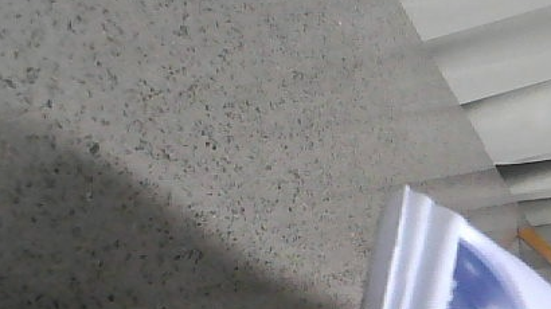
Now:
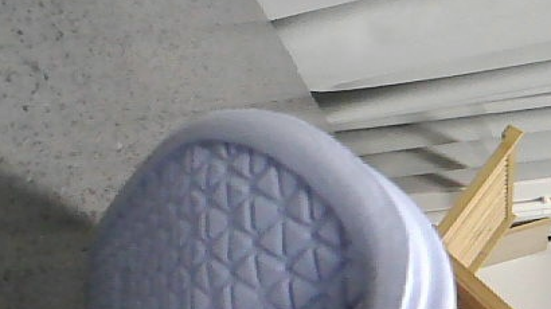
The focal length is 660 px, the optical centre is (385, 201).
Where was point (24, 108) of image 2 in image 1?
[290, 209]
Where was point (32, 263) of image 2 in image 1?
out of view
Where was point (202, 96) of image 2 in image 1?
[410, 183]
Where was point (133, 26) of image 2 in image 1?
[361, 128]
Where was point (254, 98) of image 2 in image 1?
[451, 180]
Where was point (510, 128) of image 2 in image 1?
out of view
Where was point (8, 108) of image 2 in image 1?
[279, 210]
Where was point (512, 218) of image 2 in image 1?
out of view
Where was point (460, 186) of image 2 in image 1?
out of view
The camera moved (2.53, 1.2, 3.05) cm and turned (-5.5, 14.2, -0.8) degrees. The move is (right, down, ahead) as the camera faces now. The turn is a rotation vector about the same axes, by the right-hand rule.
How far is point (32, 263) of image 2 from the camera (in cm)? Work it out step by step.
Same point in image 1: out of view, so can't triangulate
Depth by eye ≈ 30.0 cm
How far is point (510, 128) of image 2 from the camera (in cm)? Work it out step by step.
Same point in image 1: out of view, so can't triangulate
Depth by eye ≈ 92.0 cm
